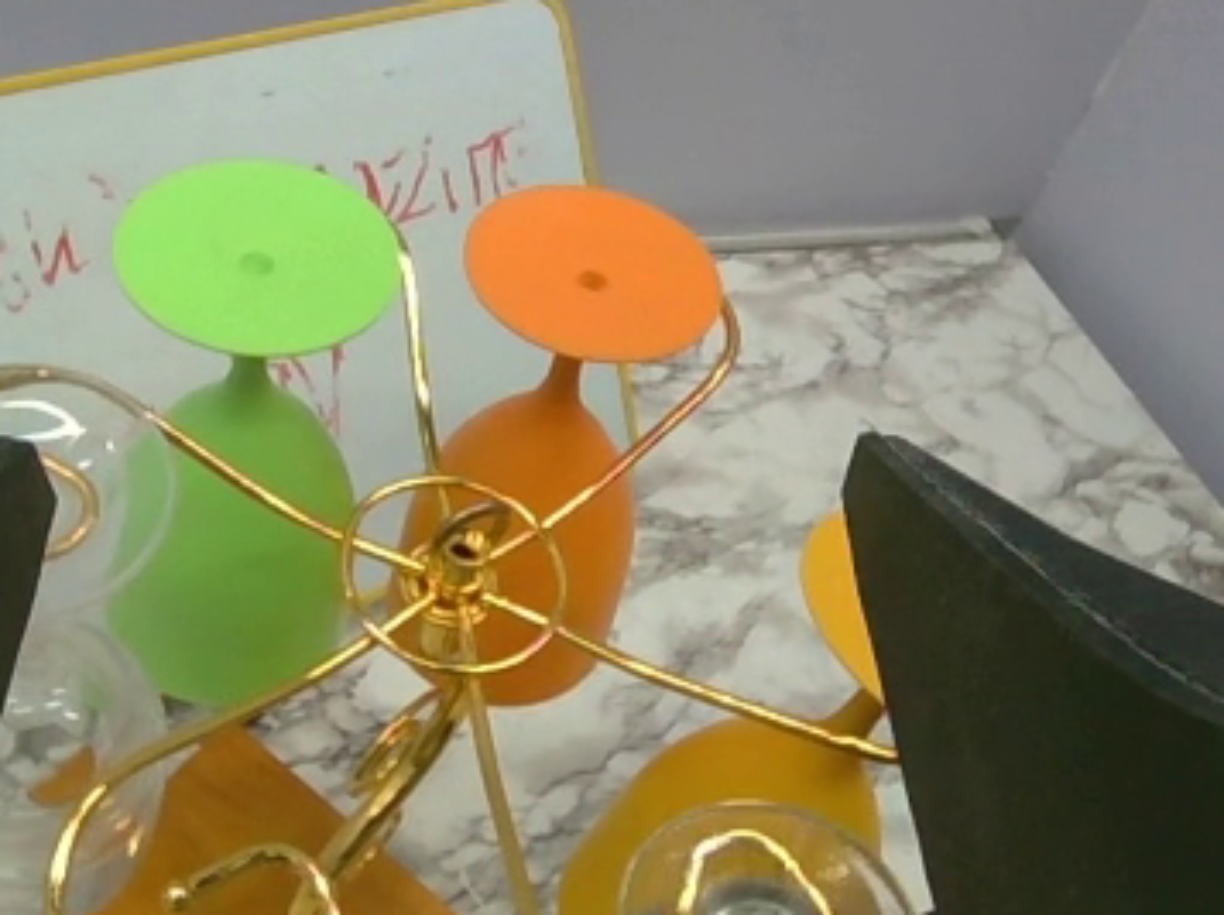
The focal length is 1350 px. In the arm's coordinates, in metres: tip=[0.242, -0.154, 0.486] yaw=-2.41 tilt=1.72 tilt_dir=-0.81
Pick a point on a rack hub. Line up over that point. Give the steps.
Rack hub: pixel (468, 556)
Going straight down, the gripper lands: below the picture
Offset right in the picture ≈ 0.030 m
Offset up in the picture ≈ 0.102 m
Picture right, in the arm's axes = (cos(yaw), sin(yaw)) = (cos(-2.41), sin(-2.41)) = (-0.744, -0.668)
Picture up, in the arm's axes = (-sin(yaw), cos(yaw)) = (0.668, -0.744)
Move = offset right × picture right + offset up × picture up = 0.030 × (-0.744, -0.668) + 0.102 × (0.668, -0.744) = (0.046, -0.096) m
New position = tip + move = (0.242, -0.154) + (0.046, -0.096) = (0.288, -0.250) m
Length of the move = √(0.046² + (-0.096)²) = 0.106 m
Already lined up (within 0.02 m)? 0.106 ≥ 0.02, so no
